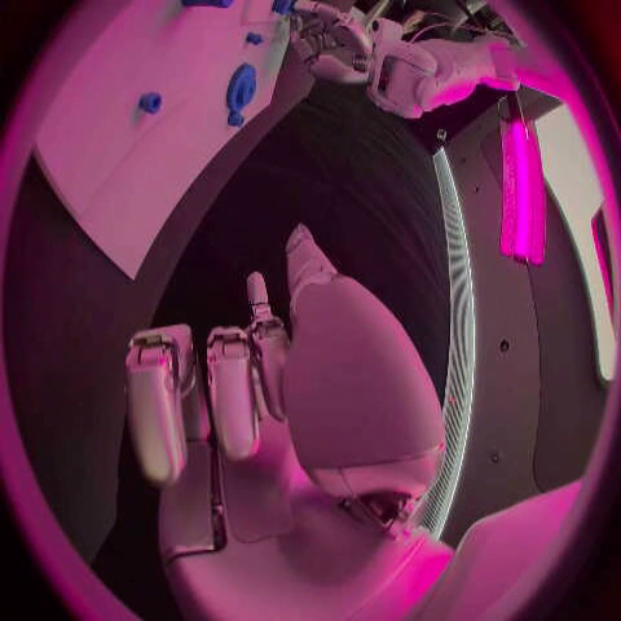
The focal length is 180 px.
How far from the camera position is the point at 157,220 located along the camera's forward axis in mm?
166

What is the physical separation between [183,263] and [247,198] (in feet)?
0.568

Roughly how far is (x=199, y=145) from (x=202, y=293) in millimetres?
199

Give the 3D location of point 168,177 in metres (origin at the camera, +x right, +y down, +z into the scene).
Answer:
(-0.167, -0.127, 0.149)

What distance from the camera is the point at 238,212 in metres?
0.328

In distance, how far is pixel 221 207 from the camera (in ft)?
1.031

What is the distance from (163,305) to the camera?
25.3 centimetres

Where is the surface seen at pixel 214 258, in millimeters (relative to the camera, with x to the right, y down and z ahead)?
(-176, -78, 300)

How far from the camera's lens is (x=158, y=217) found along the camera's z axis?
6.51 inches

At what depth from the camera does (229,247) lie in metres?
0.315

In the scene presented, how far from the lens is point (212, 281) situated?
29.6cm

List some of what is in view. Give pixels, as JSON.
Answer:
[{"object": "gear", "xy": [241, 87]}, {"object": "board", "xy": [117, 157]}]

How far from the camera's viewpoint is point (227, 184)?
32.2 centimetres

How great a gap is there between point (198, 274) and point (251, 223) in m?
0.136

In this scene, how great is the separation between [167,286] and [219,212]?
0.507 ft
